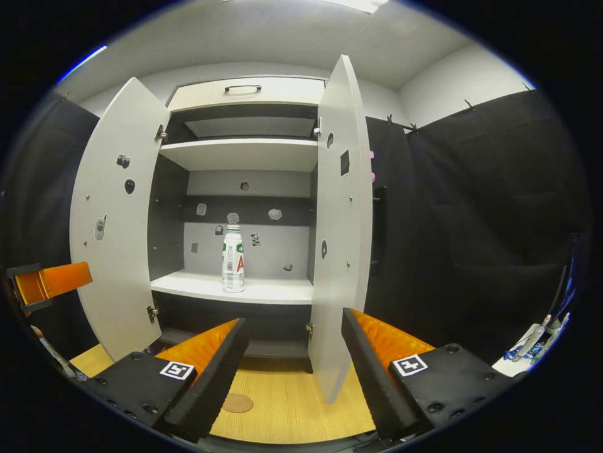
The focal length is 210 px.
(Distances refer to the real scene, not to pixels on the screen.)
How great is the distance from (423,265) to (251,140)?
1.128 meters

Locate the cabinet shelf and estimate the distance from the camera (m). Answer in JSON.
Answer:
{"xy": [273, 291], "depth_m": 0.561}

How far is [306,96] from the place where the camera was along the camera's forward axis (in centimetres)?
49.5

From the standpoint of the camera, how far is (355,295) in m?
0.238

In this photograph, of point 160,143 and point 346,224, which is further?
point 160,143

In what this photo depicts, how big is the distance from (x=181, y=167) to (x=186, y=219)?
0.252 meters

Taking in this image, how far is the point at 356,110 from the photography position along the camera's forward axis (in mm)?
240

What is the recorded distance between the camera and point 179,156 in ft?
1.791

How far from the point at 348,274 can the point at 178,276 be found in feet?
1.967

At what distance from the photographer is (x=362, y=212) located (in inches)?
9.50

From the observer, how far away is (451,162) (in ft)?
2.841

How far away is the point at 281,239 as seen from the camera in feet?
2.633

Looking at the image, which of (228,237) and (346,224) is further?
(228,237)

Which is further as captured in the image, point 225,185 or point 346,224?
point 225,185

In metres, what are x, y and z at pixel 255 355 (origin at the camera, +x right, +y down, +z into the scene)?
(-0.136, 0.449, 0.485)

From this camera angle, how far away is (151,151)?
40.0 cm

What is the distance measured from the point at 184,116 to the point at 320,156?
49.0cm

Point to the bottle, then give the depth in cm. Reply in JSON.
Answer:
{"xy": [232, 260], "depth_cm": 51.2}

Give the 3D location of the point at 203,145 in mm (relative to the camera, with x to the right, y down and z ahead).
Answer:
(-281, -269, 486)
